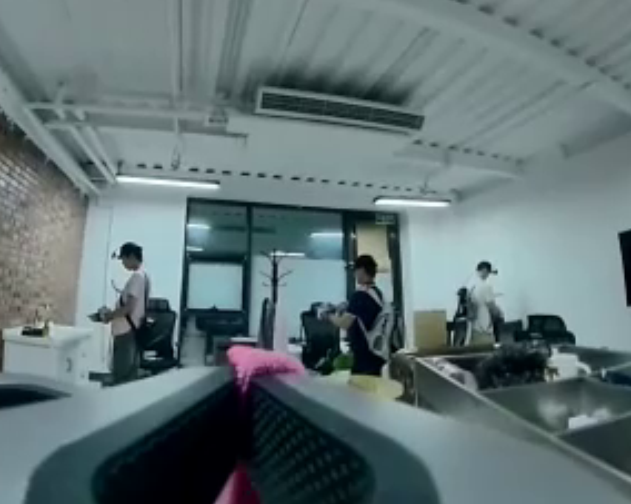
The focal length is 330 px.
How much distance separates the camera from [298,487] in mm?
97

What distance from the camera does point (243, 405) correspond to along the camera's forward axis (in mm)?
110

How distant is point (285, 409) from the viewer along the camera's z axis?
0.333 feet

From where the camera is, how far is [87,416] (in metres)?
0.072

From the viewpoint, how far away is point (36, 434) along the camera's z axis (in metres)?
0.060

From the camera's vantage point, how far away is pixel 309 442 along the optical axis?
0.093 m
